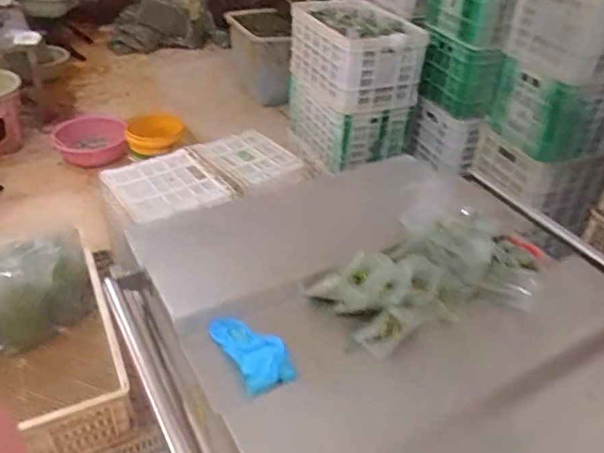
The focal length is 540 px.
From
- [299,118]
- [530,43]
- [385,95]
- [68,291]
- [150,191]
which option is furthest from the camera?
[299,118]

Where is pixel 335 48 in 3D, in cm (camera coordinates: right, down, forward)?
(13.8, -73.7, 223.8)

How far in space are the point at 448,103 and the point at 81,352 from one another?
6.010ft

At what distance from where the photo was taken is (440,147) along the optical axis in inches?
98.74

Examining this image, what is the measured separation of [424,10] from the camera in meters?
2.372

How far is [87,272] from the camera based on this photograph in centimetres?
155.0

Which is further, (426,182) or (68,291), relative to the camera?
(68,291)

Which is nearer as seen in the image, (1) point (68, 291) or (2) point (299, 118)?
(1) point (68, 291)

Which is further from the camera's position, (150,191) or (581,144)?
(581,144)

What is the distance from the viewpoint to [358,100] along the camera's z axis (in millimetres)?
2319

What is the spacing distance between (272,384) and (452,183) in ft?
2.042

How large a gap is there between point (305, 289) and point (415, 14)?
1.960 meters

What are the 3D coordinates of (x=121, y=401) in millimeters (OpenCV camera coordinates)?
(-410, 397, 1230)

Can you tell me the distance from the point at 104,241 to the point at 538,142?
2.012m

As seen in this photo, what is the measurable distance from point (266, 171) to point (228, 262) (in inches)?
35.35

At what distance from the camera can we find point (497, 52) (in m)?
2.208

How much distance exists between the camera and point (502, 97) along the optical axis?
6.811ft

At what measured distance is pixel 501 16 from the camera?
2163mm

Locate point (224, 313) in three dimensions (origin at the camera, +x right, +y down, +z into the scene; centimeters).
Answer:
(-11.5, 12.9, 80.3)

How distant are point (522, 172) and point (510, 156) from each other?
8.3cm

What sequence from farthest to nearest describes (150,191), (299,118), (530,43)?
(299,118)
(530,43)
(150,191)

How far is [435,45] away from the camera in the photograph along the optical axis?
2.365m

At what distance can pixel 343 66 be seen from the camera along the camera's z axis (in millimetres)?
2198
